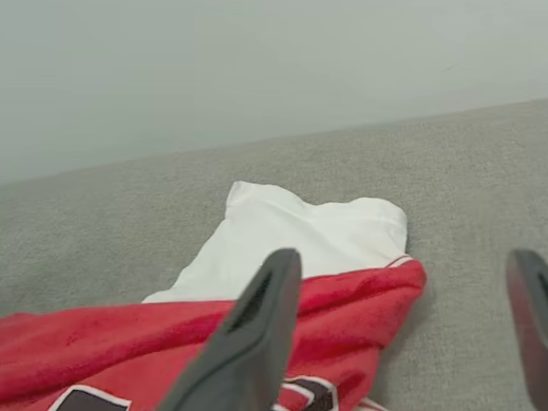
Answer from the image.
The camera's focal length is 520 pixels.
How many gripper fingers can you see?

You can see two gripper fingers.

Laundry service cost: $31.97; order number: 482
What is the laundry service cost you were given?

The laundry service cost is $31.97.

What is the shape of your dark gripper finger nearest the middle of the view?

It is long and narrow with a rounded tip.

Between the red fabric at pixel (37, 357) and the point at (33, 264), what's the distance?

14.9 cm

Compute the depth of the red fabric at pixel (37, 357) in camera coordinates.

24.9 cm

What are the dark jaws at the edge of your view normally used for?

They are normally used for gripping and picking up objects.

